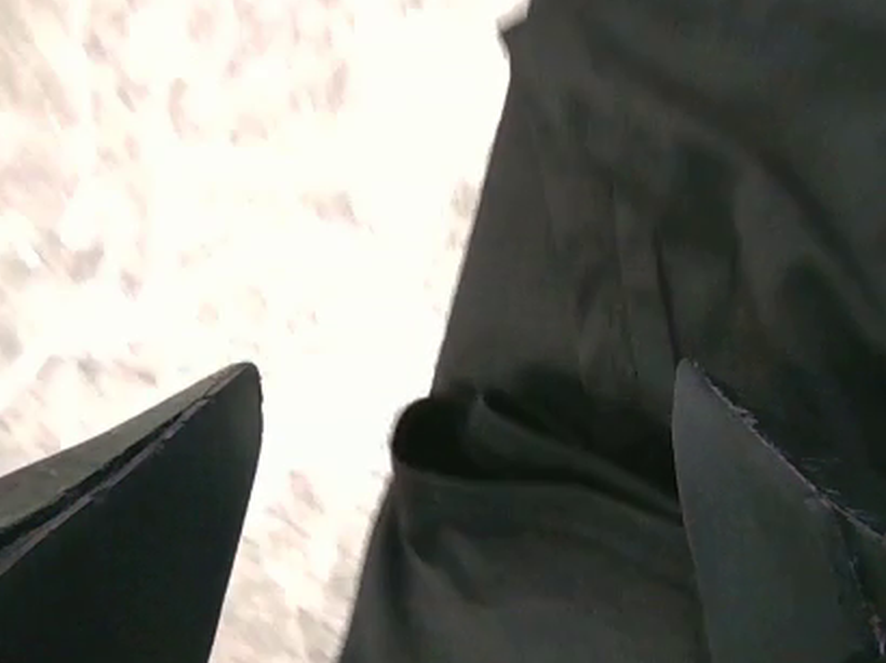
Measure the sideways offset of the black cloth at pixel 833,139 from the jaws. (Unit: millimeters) 73 millimeters right.
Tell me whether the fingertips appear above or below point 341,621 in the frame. Above.
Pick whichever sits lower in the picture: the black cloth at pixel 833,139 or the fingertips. The fingertips.
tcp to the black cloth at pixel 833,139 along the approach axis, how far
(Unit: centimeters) Around 4.9 centimeters.
